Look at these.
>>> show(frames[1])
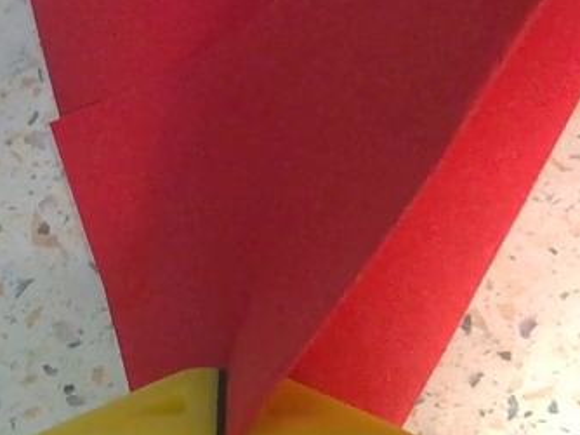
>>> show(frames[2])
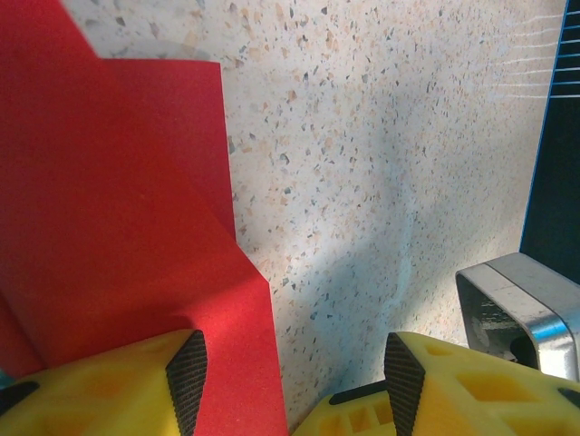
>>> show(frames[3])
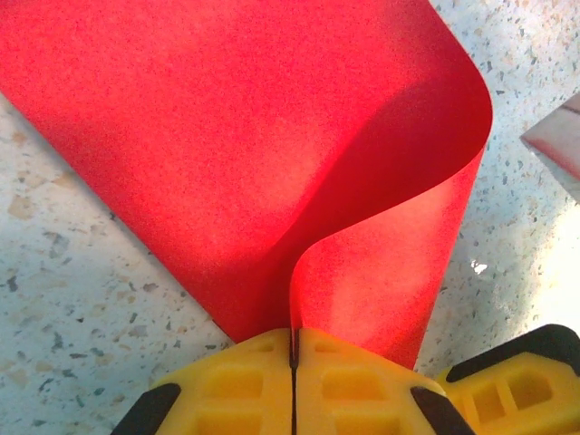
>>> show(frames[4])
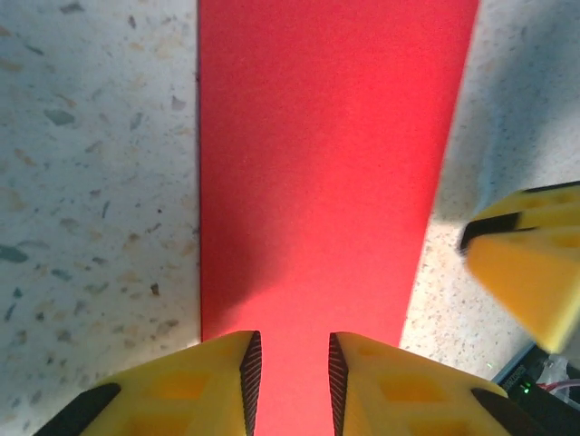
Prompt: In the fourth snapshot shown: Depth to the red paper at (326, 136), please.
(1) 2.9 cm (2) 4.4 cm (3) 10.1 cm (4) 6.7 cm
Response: (3) 10.1 cm

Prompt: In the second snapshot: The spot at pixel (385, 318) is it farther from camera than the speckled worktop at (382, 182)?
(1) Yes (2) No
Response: (1) Yes

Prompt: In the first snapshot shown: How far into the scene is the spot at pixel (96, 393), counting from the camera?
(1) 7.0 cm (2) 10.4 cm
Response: (2) 10.4 cm

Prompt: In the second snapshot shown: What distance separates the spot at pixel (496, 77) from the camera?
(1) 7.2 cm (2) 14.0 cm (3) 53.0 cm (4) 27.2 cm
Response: (4) 27.2 cm

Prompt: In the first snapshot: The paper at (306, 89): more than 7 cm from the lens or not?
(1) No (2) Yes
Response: (2) Yes

